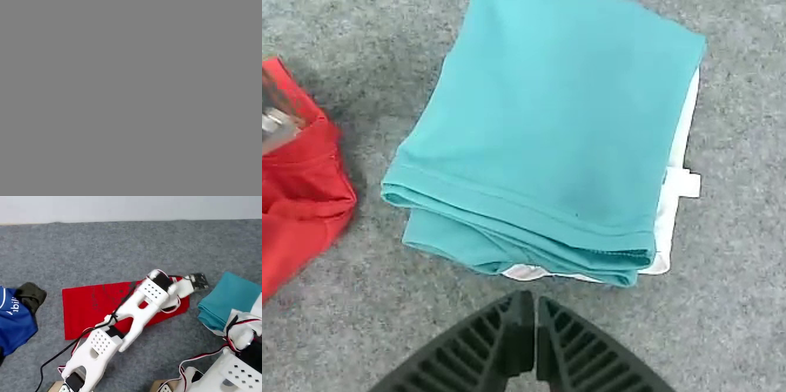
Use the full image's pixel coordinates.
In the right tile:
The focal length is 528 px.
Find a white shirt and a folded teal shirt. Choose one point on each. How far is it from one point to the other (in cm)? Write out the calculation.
White shirt: pixel (687, 185), depth ≈ 30.8 cm
Folded teal shirt: pixel (549, 128), depth ≈ 29.3 cm
Gap across the image ≈ 8.6 cm
Depth gap = 30.8 − 29.3 = 1.5 cm
Straight-line distance = √(gap across the image² + depth gap²) = √(8.6² + 1.5²) = 8.7 cm
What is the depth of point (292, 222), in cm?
26.8
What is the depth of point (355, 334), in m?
0.287
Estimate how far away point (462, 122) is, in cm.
28.4
